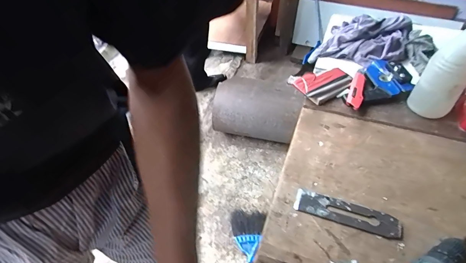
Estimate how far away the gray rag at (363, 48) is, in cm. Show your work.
Edge pixels: (317, 42), (433, 54)
Physical size ≈ 35.0 cm
Size in the image = √((433 − 317)² + (54 − 42)²) = 117 px
Focal length ≈ 290 px
Depth = focal length × physical size / size in the image = 290 × 35.0 / 117 = 86.8 cm
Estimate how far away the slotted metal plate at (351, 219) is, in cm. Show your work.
Edge pixels: (295, 197), (402, 231)
Physical size ≈ 20.1 cm
Size in the image = √((402 − 295)² + (231 − 197)²) = 112 px
Depth = focal length × physical size / size in the image = 290 × 20.1 / 112 = 52.0 cm
